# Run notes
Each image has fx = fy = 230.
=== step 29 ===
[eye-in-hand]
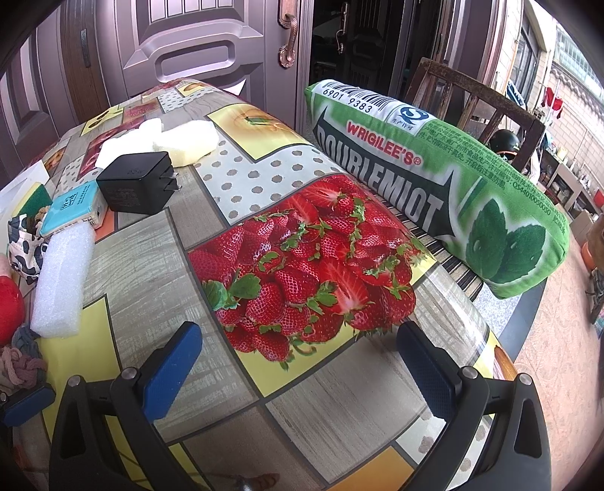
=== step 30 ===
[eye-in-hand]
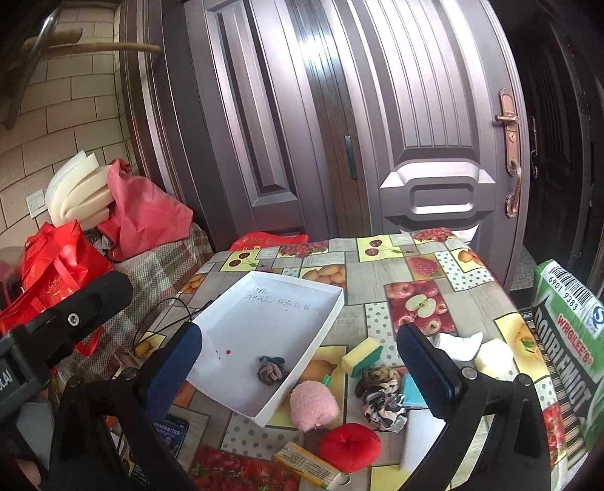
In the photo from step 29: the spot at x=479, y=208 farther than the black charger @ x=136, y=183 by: 14.1 cm.
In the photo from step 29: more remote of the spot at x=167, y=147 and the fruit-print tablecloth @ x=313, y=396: The spot at x=167, y=147.
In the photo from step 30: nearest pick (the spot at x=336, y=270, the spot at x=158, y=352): The spot at x=158, y=352.
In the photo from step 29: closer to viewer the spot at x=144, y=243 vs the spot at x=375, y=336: The spot at x=375, y=336.
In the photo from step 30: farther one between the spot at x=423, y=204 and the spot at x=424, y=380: The spot at x=423, y=204.
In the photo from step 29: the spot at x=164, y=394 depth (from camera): 6.7 cm.
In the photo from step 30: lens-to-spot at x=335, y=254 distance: 65.1 cm.
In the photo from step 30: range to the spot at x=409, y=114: 66.4 cm.
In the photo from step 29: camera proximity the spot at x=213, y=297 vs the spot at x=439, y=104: The spot at x=213, y=297.
